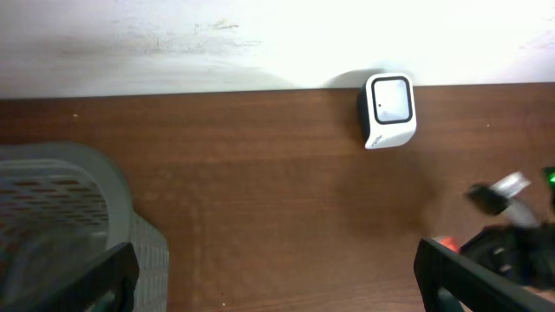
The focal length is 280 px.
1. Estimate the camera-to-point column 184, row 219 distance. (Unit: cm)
49.5 centimeters.
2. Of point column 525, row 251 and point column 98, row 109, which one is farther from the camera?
Point column 98, row 109.
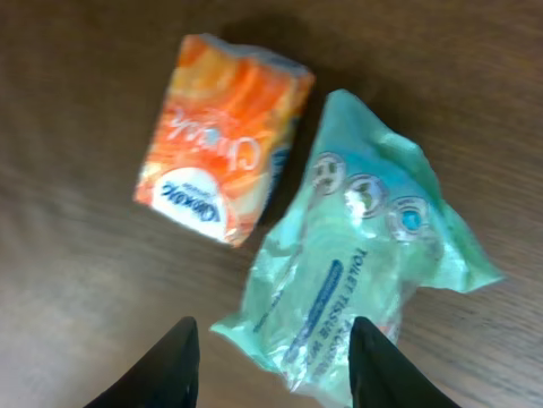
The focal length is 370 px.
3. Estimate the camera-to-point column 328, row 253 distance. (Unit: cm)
13.0 centimeters.
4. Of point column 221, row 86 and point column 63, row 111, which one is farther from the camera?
Point column 63, row 111.
